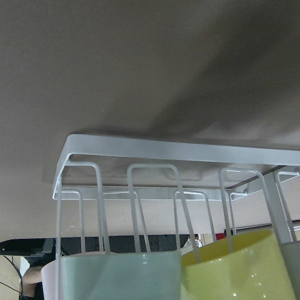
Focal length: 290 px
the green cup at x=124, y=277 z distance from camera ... 14.9 cm
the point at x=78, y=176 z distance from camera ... 28.2 cm
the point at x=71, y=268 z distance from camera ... 15.7 cm
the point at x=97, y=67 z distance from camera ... 13.5 cm
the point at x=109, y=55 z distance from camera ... 12.9 cm
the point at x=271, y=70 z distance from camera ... 15.3 cm
